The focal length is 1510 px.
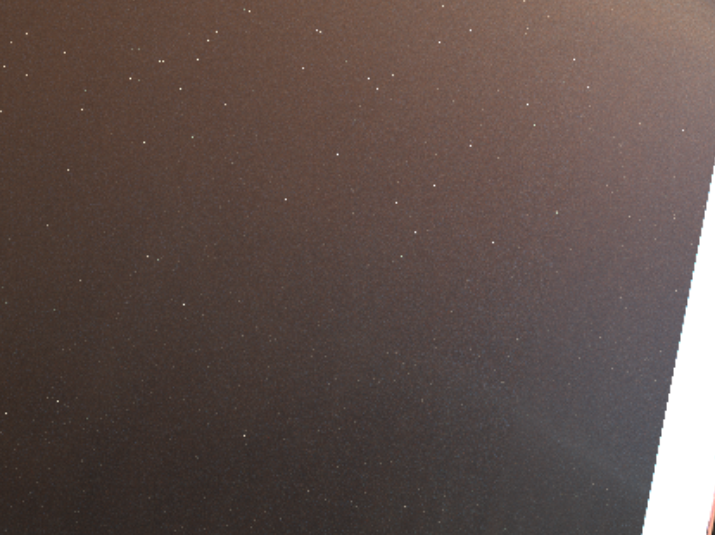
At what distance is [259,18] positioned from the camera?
6.36ft

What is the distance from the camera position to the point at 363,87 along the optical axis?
7.49 ft

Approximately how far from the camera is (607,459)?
14.0 ft

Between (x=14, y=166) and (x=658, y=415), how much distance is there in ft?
11.5

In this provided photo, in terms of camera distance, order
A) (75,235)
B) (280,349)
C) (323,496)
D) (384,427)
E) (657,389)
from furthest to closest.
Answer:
(657,389)
(384,427)
(323,496)
(280,349)
(75,235)

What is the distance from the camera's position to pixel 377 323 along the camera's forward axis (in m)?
2.55

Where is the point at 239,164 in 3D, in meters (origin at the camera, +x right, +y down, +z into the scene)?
(-0.15, -0.13, 1.99)

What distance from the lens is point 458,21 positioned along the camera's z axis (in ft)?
8.43

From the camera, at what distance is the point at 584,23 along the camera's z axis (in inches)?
128

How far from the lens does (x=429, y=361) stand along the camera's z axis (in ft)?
9.25

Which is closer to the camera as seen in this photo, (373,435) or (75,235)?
(75,235)

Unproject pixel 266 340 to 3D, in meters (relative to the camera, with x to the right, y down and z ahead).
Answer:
(-0.13, 0.10, 2.19)

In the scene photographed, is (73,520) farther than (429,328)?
No

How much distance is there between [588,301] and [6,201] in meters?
2.38

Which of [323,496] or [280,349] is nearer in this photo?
[280,349]

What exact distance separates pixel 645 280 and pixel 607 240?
50cm

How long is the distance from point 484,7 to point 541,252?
2.58 feet

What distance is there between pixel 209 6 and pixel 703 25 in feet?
9.09

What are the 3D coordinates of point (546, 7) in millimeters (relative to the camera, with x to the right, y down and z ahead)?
(377, -506, 2983)

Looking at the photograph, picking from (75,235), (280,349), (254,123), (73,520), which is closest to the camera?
(75,235)

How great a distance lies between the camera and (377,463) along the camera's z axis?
2.70 meters

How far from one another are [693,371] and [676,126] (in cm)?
218

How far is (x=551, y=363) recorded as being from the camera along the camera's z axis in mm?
3569
